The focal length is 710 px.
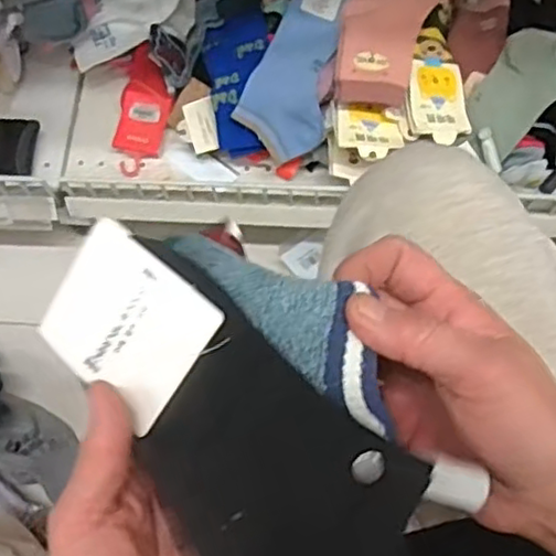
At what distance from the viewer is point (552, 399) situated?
266mm

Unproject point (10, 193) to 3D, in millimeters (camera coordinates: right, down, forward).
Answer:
(-311, -98, 829)

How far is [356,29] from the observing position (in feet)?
2.342

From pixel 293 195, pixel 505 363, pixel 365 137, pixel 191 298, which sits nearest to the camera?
pixel 505 363

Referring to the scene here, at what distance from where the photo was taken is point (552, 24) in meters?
0.758

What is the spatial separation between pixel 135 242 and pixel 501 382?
161mm

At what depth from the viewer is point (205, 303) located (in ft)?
0.959

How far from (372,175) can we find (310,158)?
0.371m

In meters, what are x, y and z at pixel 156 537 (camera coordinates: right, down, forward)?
(-0.051, 0.109, 0.297)

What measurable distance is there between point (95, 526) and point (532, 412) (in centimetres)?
17.2

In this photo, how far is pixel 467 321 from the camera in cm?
28.5

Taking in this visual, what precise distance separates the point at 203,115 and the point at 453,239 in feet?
1.523

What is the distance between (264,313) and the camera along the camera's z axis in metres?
0.289

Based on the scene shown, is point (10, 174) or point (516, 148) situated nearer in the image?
point (516, 148)

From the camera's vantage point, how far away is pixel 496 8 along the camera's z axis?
2.519ft

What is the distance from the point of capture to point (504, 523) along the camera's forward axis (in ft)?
0.932

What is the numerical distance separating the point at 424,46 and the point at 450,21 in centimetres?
6.1

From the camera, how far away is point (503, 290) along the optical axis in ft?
1.290

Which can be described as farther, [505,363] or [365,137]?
[365,137]

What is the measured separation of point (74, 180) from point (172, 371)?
579 millimetres

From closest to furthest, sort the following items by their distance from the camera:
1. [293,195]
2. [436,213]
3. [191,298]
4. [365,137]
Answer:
[191,298] < [436,213] < [365,137] < [293,195]

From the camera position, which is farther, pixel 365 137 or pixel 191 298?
pixel 365 137

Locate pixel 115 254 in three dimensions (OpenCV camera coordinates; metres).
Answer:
(-0.071, -0.010, 0.311)
